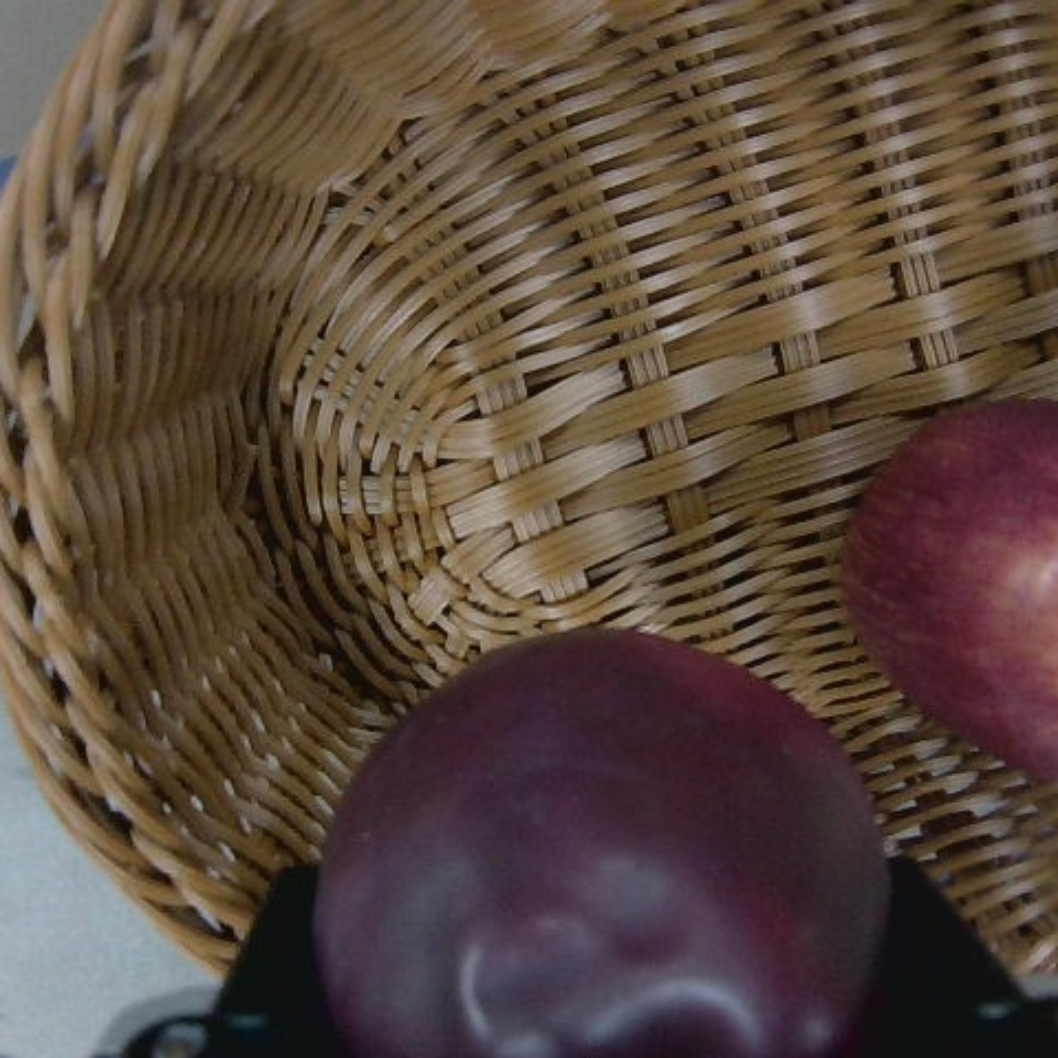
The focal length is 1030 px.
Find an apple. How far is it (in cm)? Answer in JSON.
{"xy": [1028, 567], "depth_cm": 18.6}
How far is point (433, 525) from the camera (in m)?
0.233
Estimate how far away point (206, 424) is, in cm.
20.9
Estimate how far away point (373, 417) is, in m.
0.226
